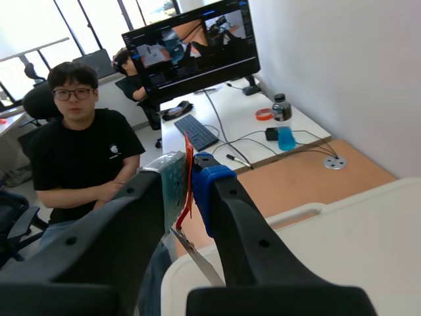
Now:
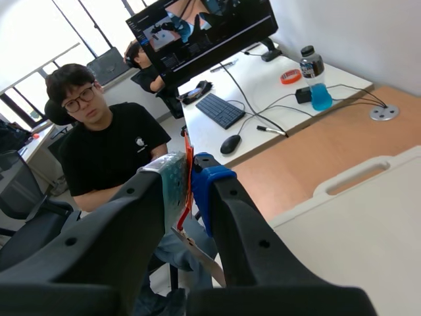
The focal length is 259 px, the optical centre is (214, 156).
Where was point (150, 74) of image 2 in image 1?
[135, 83]
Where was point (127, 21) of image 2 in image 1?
[123, 35]
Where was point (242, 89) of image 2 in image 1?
[219, 117]
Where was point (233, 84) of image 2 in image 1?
[212, 110]
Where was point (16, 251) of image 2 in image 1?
out of view
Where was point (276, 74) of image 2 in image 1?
[252, 108]
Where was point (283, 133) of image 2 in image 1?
[249, 165]
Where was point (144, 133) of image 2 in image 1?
[120, 141]
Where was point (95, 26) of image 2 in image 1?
[89, 25]
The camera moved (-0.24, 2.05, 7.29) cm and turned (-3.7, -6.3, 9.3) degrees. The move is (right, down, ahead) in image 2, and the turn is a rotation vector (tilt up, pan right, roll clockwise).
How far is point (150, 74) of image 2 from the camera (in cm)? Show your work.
Same point in image 1: (135, 83)
Lens distortion: small
Without the rotation = (135, 83) rotated by (3.7, 6.3, -9.3) degrees = (152, 79)
Disparity in y = 79 - 74 = 5 px, too small to triangulate
Depth ≈ 243.0 cm
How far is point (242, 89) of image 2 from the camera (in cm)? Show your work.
Same point in image 1: (219, 117)
Lens distortion: small
Without the rotation = (219, 117) rotated by (3.7, 6.3, -9.3) degrees = (240, 97)
Disparity in y = 97 - 89 = 8 px, too small to triangulate
Depth ≈ 131.0 cm
